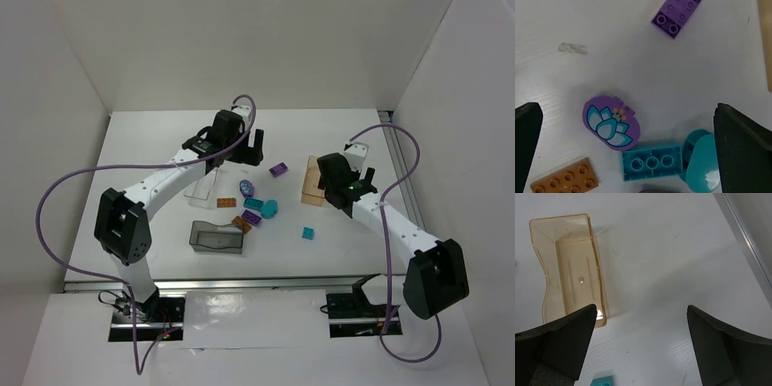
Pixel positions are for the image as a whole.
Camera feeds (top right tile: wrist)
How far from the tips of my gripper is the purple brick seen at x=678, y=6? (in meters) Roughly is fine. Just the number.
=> 0.20
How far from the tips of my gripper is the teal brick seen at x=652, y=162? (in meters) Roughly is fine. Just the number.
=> 0.18
